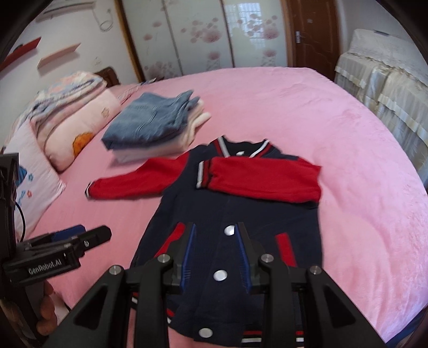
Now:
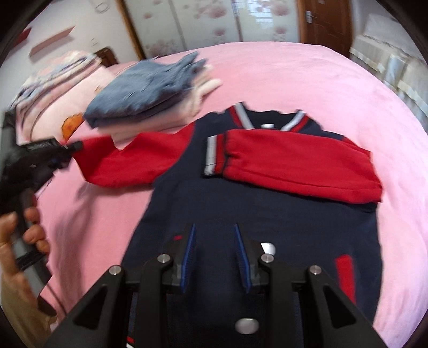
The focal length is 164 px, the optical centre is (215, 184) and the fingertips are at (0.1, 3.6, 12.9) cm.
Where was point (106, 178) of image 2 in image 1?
[125, 190]
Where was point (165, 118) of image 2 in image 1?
[168, 146]
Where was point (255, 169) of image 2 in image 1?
[228, 183]
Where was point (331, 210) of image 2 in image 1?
[276, 207]
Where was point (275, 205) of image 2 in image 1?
[239, 205]
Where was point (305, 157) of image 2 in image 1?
[263, 174]
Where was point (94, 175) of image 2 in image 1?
[116, 188]
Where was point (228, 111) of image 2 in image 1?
[213, 144]
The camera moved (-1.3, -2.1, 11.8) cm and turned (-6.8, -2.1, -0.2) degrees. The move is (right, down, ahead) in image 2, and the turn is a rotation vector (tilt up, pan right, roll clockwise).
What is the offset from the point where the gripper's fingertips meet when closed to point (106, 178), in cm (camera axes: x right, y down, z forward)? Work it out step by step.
In image 1: (125, 190)
Lens distortion: too large to triangulate
Estimated depth ≈ 24.1 cm
Right of the camera ≈ -18.9 cm
Down from the camera ≈ -1.1 cm
From the fingertips = (right, down, depth) - fingertips = (-18.9, -1.1, 24.1) - (0.1, 3.6, 12.9) = (-19.0, -4.7, 11.2) cm
Between the fingers? no
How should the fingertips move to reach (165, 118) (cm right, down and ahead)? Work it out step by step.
In image 1: (168, 146)
Lens distortion: small
Corrected for the turn = (168, 146) rotated by (6.8, 2.1, 0.2) degrees = (173, 125)
Shift in x = 173 - 165 = 8 px, too small to triangulate
Estimated depth ≈ 30.0 cm
Right of the camera ≈ -9.8 cm
Down from the camera ≈ -13.2 cm
From the fingertips = (right, down, depth) - fingertips = (-9.8, -13.2, 30.0) - (0.1, 3.6, 12.9) = (-9.9, -16.8, 17.1) cm
Between the fingers? no
